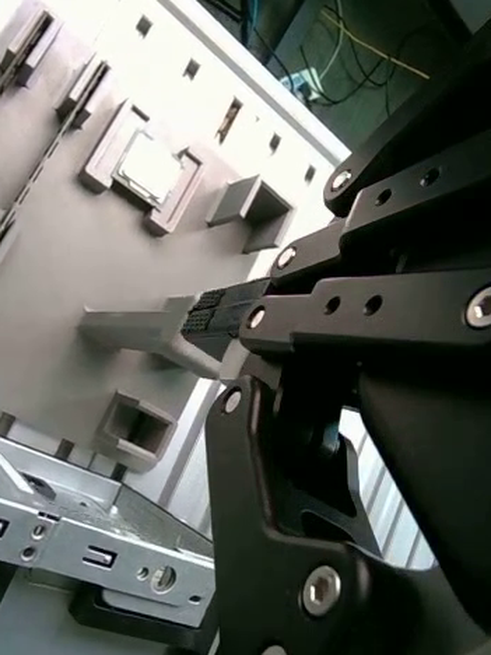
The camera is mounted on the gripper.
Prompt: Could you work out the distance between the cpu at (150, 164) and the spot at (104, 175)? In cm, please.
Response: 3.1

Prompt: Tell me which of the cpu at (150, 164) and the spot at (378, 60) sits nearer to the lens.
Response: cpu at (150, 164)

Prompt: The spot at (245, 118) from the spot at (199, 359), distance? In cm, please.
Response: 25.1

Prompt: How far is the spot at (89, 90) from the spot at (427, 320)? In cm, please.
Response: 30.7

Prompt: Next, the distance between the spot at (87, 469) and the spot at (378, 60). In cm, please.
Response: 161.5

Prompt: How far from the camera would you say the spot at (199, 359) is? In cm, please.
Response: 23.0

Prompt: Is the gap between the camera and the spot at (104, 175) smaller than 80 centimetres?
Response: Yes.

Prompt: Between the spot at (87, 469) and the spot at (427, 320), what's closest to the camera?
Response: spot at (427, 320)

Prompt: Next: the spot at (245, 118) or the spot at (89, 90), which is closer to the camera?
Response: spot at (89, 90)

